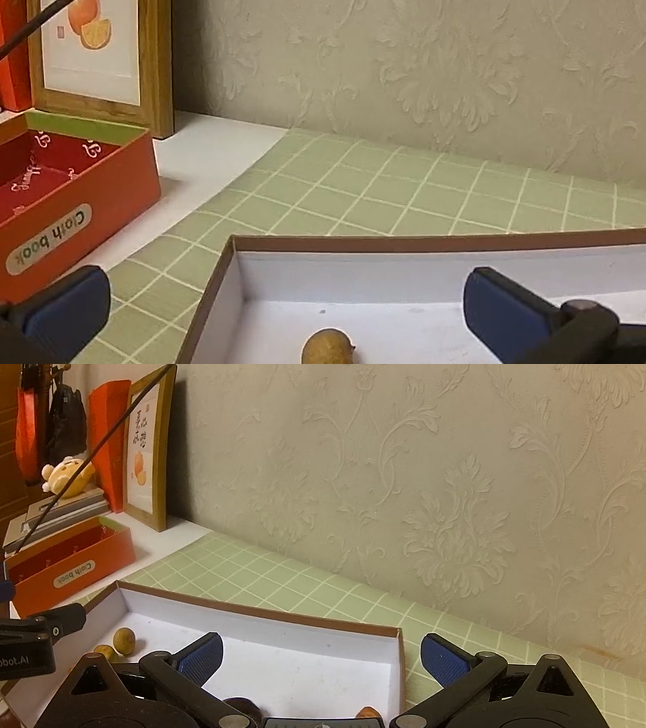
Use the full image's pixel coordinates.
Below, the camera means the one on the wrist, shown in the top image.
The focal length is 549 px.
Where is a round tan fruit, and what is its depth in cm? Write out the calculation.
Position in the image: (330, 354)
Edges: (301, 348), (354, 359)
Apparent size = √((354 − 301)² + (359 − 348)²) = 54 px
Physical size ≈ 2.4 cm
Distance = focal length × physical size ÷ apparent size = 549 × 2.4 ÷ 54 = 24.4 cm
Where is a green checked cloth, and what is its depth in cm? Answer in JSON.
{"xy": [377, 180], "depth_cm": 42.3}
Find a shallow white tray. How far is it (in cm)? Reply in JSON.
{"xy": [450, 260], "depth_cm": 28.2}
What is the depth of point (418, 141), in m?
0.50
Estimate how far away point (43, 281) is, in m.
0.32
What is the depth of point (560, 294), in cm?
28.0
